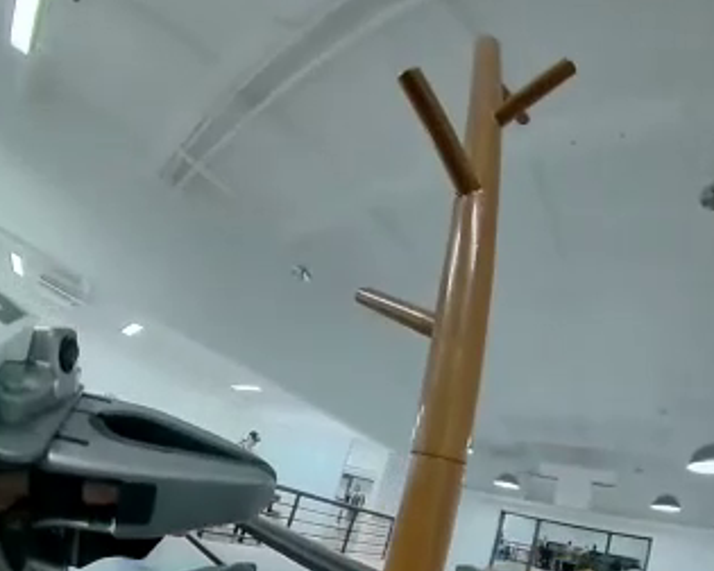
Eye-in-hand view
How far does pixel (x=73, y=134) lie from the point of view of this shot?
~103.9 in
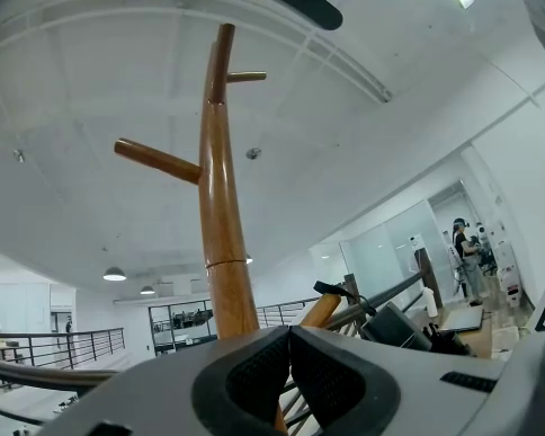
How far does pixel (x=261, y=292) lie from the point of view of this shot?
~229.6 in
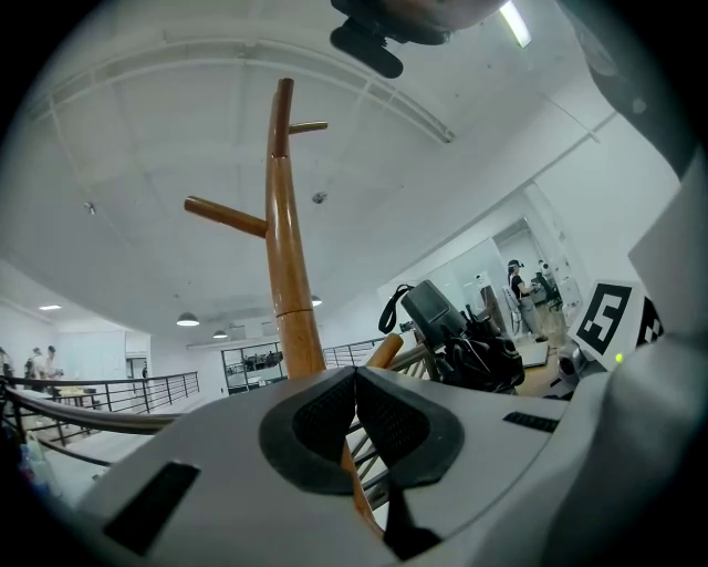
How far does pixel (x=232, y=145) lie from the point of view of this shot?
~55.0 in
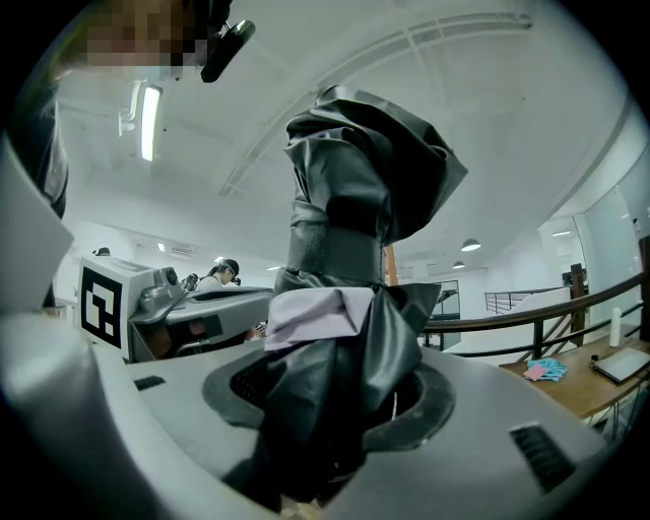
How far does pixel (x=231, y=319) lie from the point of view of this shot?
~4.5 in
